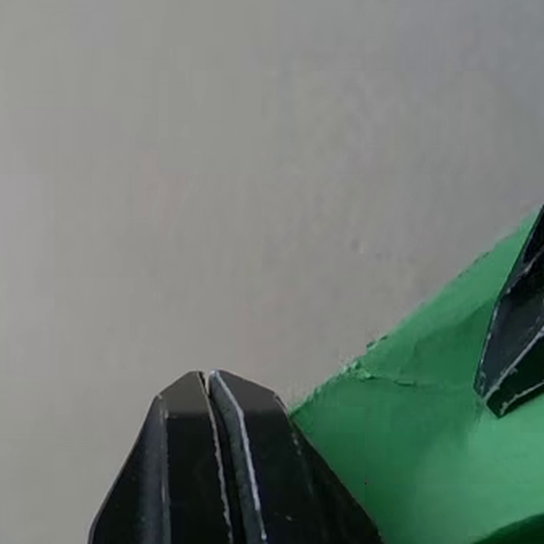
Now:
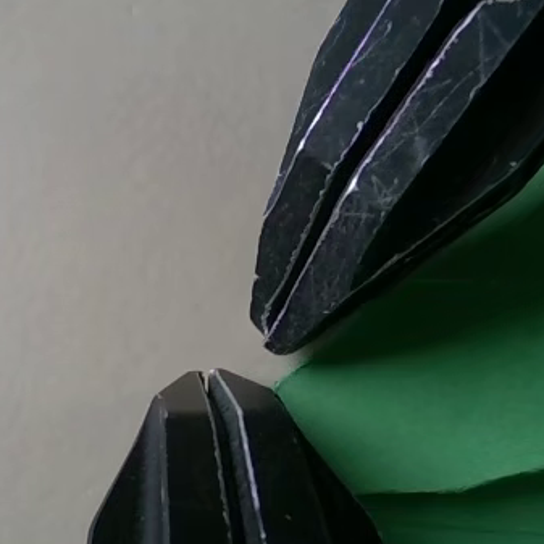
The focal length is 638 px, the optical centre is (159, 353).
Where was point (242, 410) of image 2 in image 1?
on the gripper
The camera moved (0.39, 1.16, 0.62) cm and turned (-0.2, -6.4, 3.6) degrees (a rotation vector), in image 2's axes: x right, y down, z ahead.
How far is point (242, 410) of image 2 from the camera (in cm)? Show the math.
In image 1: it moves with the camera, so can't triangulate
Estimated depth ≈ 7.7 cm
